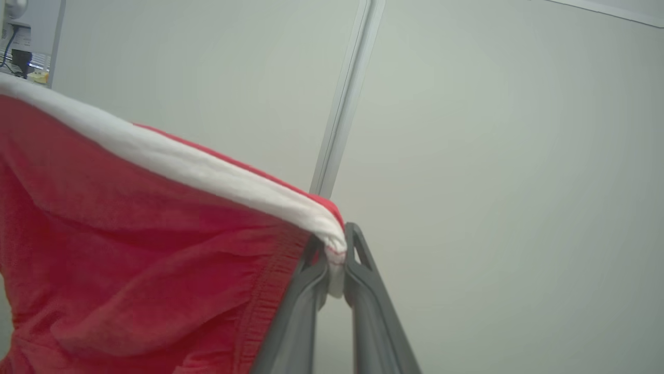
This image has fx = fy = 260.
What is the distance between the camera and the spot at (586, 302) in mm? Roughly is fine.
588mm
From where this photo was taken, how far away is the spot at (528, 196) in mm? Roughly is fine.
593mm
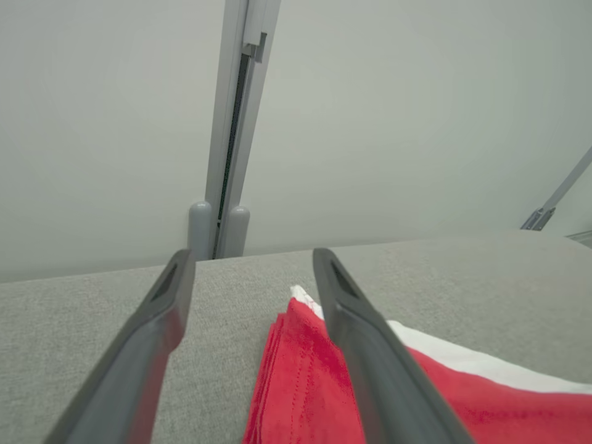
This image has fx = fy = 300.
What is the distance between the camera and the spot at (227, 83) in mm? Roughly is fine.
423mm
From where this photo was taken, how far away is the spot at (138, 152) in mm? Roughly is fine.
420mm
